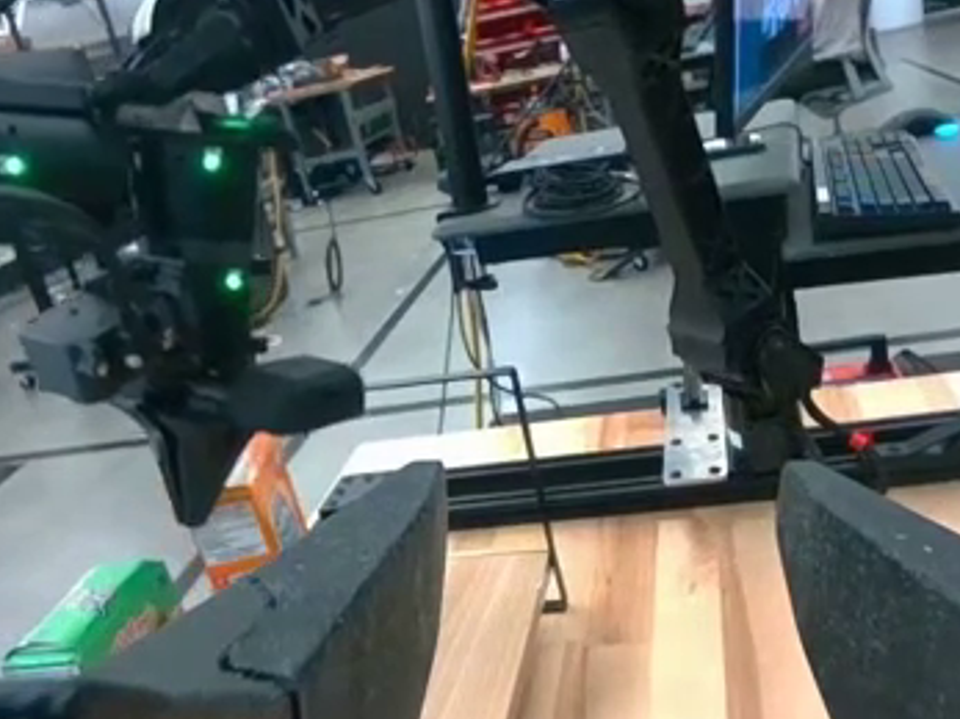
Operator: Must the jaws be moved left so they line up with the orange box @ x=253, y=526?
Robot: Yes
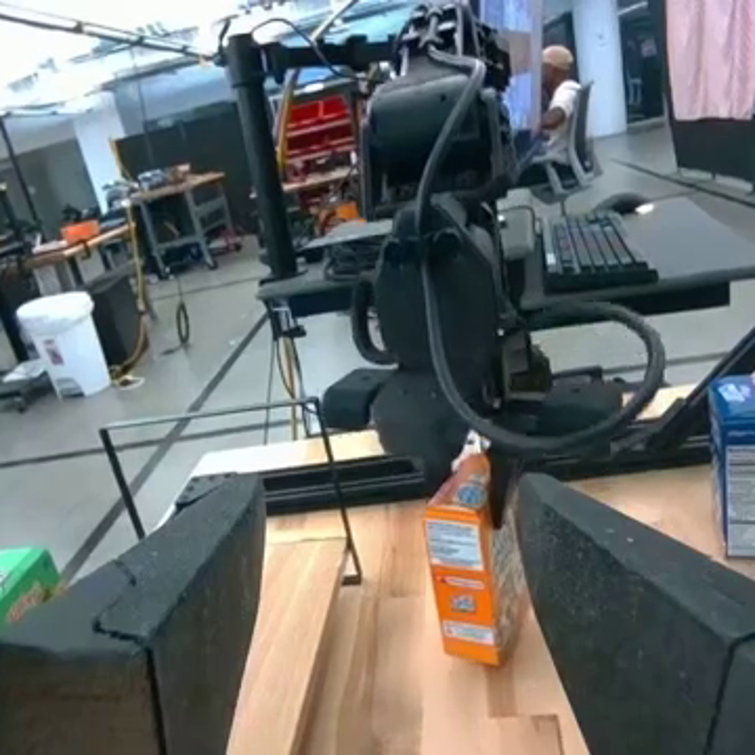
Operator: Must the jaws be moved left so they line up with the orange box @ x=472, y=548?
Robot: No
